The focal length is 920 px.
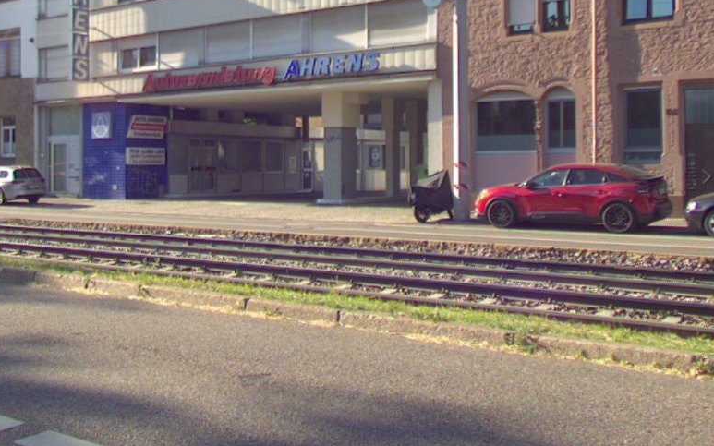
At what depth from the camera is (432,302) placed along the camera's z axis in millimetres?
9861

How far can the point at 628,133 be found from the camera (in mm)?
26233

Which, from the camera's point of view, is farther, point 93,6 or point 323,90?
point 93,6

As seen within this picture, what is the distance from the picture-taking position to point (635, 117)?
85.4ft

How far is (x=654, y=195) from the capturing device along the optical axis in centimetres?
2143

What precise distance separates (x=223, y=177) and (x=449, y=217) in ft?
55.0

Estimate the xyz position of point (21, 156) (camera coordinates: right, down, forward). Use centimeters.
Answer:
(-1516, -287, 3994)

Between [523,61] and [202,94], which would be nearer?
[523,61]

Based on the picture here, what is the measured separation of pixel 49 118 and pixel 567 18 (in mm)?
21836

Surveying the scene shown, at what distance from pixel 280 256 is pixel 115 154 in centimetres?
2371

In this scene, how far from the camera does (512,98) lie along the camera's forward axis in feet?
91.2

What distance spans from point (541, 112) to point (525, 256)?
12797mm

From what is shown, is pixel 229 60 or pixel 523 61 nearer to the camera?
pixel 523 61

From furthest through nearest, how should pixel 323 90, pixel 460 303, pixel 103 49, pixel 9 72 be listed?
pixel 9 72
pixel 103 49
pixel 323 90
pixel 460 303

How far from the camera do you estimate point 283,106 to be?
37.4 metres

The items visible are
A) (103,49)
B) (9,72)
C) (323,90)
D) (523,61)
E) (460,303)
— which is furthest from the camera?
(9,72)

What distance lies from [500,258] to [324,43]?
17240 mm

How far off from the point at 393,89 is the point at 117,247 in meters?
15.5

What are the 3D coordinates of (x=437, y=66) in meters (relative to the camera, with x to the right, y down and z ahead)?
(2.38, -4.65, 28.67)

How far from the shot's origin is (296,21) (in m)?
31.6

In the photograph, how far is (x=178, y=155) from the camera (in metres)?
39.1

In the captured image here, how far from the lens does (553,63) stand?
88.2ft

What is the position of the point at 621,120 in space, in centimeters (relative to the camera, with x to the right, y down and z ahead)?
(692, -272, 2608)
